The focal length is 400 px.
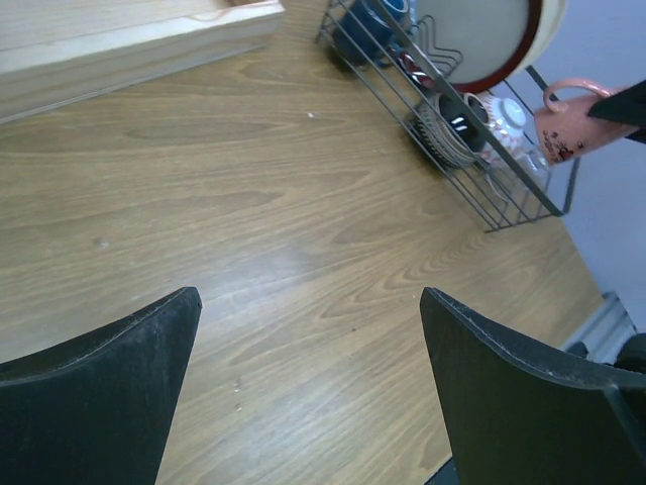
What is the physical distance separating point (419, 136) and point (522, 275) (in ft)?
0.86

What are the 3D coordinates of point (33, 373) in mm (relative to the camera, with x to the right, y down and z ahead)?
(-54, 23, 73)

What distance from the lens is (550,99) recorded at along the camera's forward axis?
0.43 meters

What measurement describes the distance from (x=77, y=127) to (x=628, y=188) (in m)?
0.80

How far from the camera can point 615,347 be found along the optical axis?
0.67 m

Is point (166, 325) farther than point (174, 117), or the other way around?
point (174, 117)

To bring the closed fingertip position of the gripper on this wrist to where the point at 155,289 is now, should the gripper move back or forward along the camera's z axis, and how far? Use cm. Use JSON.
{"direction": "forward", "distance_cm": 15.9}

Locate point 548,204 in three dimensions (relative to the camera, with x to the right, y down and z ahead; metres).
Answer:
(0.267, -0.051, 0.470)

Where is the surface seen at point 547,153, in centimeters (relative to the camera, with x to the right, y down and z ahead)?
(24.9, -10.6, 43.9)

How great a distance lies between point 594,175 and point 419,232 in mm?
425

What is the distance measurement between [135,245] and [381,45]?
1.179 ft

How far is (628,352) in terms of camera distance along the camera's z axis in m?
0.46

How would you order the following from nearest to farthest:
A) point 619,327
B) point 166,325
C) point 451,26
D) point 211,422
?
point 166,325 → point 211,422 → point 451,26 → point 619,327

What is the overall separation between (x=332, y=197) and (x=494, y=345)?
0.36m

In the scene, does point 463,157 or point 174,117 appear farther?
point 463,157

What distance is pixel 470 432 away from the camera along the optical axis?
10.0 cm

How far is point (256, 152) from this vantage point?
1.341ft

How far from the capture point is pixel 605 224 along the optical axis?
2.301 feet

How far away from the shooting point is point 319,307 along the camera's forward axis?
1.251ft

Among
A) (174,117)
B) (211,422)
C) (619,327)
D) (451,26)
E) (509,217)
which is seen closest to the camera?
(211,422)

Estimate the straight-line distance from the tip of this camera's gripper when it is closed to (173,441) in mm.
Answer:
202

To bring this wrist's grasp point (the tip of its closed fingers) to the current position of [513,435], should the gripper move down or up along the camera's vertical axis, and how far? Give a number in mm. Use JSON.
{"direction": "down", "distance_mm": 18}

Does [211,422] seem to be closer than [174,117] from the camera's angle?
Yes

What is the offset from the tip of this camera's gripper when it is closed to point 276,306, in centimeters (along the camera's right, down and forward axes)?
(-3.8, 3.5, 20.8)

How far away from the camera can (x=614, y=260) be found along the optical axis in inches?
27.80

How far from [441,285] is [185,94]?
1.173 ft

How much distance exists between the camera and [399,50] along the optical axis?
21.73 inches
